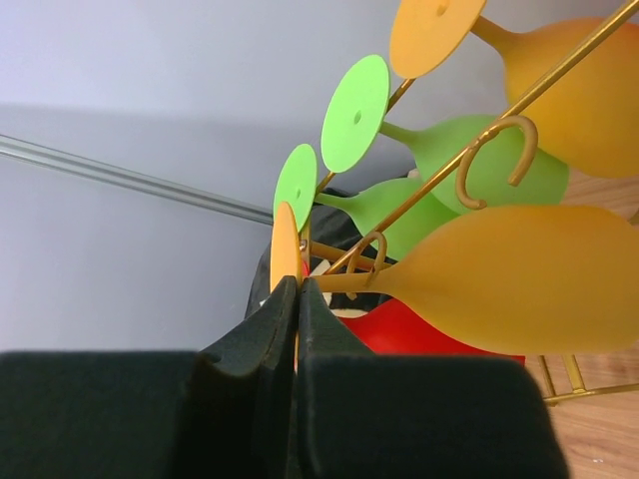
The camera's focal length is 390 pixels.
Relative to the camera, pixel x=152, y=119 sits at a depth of 574 millimeters.
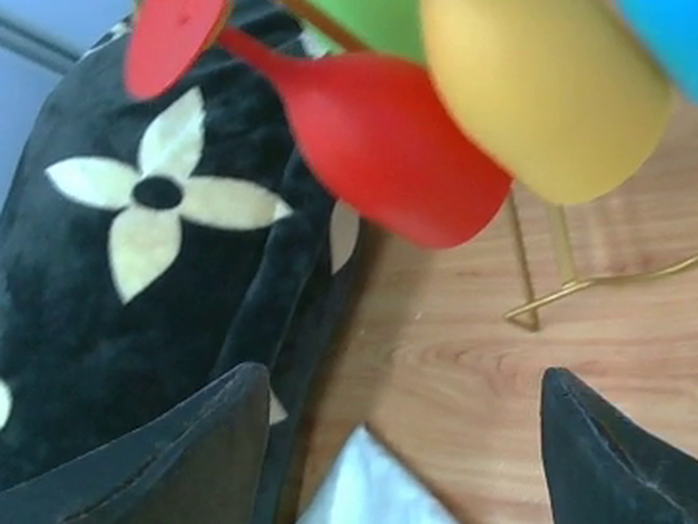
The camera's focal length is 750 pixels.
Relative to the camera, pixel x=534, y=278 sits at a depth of 552 millimeters.
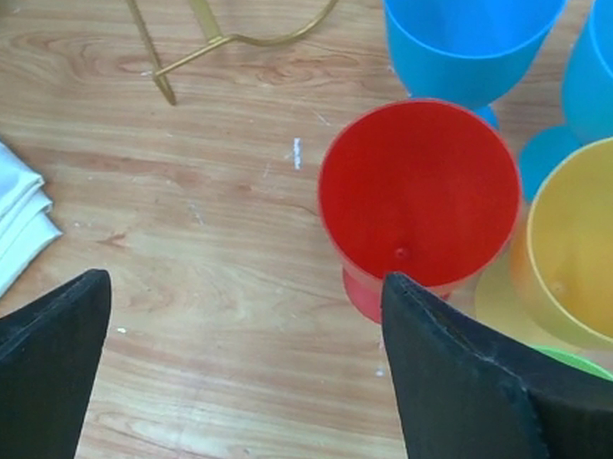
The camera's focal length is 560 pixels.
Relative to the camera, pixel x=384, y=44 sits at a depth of 441 millimeters.
